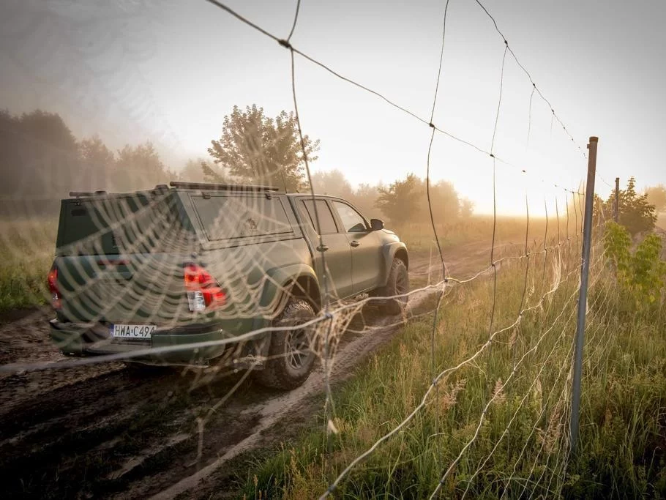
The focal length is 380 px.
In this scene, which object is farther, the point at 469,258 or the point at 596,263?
the point at 469,258

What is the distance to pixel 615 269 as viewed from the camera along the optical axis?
19.7 ft

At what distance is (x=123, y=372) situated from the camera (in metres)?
3.99

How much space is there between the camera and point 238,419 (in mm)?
3135

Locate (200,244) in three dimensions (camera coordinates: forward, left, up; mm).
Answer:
(2883, 1008, 39)

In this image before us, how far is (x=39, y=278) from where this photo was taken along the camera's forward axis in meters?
7.37

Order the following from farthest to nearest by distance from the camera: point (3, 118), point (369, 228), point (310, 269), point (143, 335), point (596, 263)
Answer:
point (3, 118), point (596, 263), point (369, 228), point (310, 269), point (143, 335)

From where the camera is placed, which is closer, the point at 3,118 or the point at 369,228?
the point at 369,228

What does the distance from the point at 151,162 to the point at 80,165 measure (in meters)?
15.1

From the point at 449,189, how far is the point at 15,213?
111 feet

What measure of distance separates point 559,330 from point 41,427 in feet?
15.5

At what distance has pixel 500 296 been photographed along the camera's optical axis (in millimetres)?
5480

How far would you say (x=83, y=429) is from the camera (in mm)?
2914

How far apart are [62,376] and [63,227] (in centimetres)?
161

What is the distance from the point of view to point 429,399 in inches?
105

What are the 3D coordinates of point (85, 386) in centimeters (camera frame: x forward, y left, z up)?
(366, 238, -132)

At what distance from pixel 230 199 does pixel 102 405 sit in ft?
6.93

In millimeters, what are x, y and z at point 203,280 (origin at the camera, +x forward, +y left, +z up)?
(2840, 966, -224)

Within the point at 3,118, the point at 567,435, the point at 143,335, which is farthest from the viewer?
the point at 3,118

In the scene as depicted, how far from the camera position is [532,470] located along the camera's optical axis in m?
2.01

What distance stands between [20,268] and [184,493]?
25.1ft

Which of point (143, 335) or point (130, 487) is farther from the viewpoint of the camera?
point (143, 335)

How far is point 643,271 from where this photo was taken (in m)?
4.86
